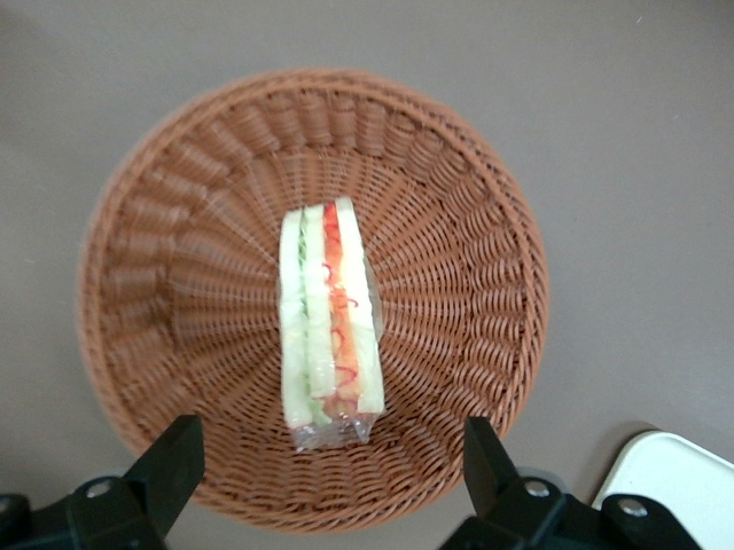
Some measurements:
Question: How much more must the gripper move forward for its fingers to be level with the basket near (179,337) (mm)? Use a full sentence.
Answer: In the gripper's forward direction, the gap from the tips to the basket near (179,337) measures 153 mm.

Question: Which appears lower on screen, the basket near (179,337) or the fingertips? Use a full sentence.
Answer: The fingertips are lower in the shot.

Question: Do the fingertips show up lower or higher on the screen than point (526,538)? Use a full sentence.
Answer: In the frame, the fingertips appear higher than point (526,538).

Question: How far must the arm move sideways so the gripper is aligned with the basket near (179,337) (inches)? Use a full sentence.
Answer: The off-center distance of the basket near (179,337) from the gripper centerline is 4.8 in to the left.

